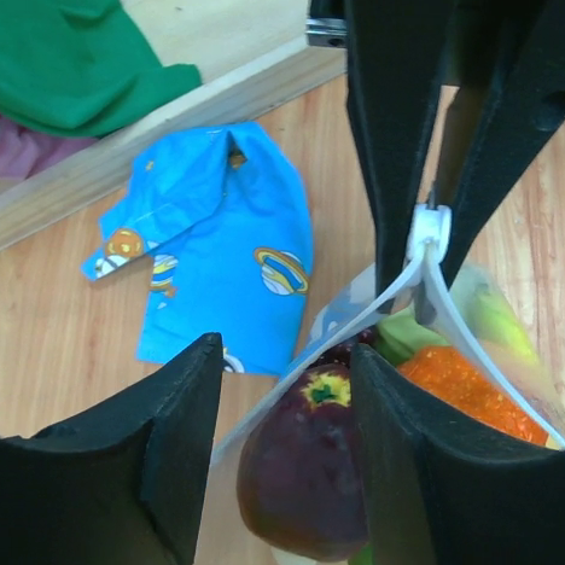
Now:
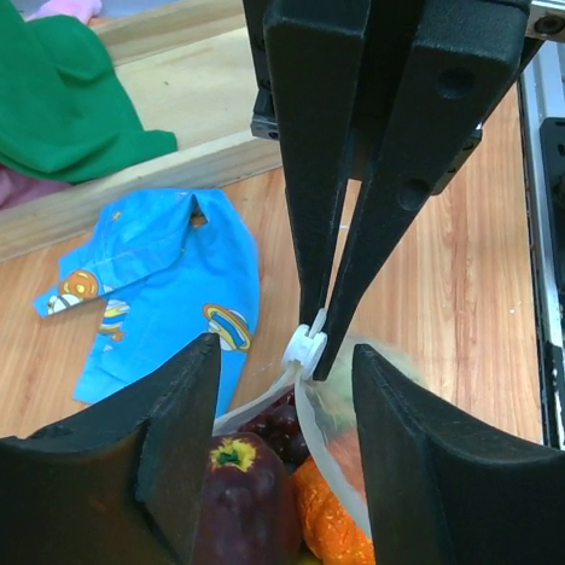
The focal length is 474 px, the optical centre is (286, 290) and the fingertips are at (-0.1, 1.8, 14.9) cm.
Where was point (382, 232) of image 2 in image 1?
[508, 161]
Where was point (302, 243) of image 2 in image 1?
[381, 179]
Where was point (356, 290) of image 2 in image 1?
[472, 229]
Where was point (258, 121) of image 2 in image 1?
[316, 25]
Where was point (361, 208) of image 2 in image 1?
[482, 135]
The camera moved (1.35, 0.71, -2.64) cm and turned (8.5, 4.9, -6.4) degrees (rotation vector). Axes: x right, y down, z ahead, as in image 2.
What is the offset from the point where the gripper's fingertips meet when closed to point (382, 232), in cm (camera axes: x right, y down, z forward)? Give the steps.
Match in image 1: (508, 161)
Lens distortion: small
With the camera's turn undone = (508, 161) rotated by (-8.5, -4.9, 6.4) degrees = (464, 259)
Parallax in x = 464 - 382 = 82 px
Pixels from centre = 464 - 286 = 178 px
Depth = (focal length × move right - pixels from centre × move ahead) / parallax = (474 × 1.35 - 178 × (-2.64)) / 82 = (639.9 - (-469.92)) / 82 = 1109.82 / 82 = 13.5 cm
Right of the camera = (x - centre x) × depth / focal length = (382 - 286) × 13.5 / 474 = 2.7 cm
Down from the camera = (y - centre y) × depth / focal length = (232 - 290) × 13.5 / 474 = -1.7 cm
From the fingertips = (right, down, depth) - fingertips = (2.7, -1.7, 13.5) - (-0.1, 1.8, 14.9) = (2.8, -3.5, -1.4) cm
Is that point where the fingertips would close? no
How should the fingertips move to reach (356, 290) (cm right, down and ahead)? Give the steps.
Match in image 1: (472, 229)
Lens distortion: small
With the camera's turn undone = (472, 229) rotated by (-8.5, -4.9, 6.4) degrees = (427, 318)
Parallax in x = 427 - 356 = 71 px
Pixels from centre = 427 - 286 = 141 px
Depth = (focal length × move right - pixels from centre × move ahead) / parallax = (474 × 1.35 - 141 × (-2.64)) / 71 = (639.9 - (-372.24)) / 71 = 1012.14 / 71 = 14.3 cm
Right of the camera = (x - centre x) × depth / focal length = (356 - 286) × 14.3 / 474 = 2.1 cm
Down from the camera = (y - centre y) × depth / focal length = (290 - 290) × 14.3 / 474 = 0.0 cm
From the fingertips = (right, down, depth) - fingertips = (2.1, 0.0, 14.3) - (-0.1, 1.8, 14.9) = (2.2, -1.8, -0.6) cm
Is that point where the fingertips would close? maybe
